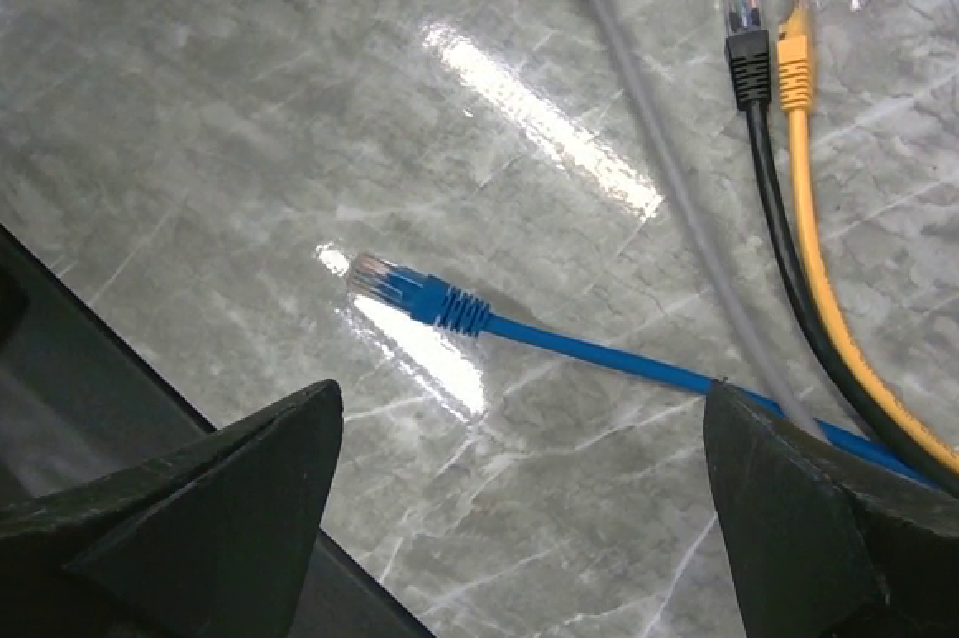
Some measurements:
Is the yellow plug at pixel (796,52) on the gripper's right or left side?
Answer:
right
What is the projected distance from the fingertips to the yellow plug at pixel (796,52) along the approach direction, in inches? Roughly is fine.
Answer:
4 in
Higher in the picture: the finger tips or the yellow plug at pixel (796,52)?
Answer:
the yellow plug at pixel (796,52)
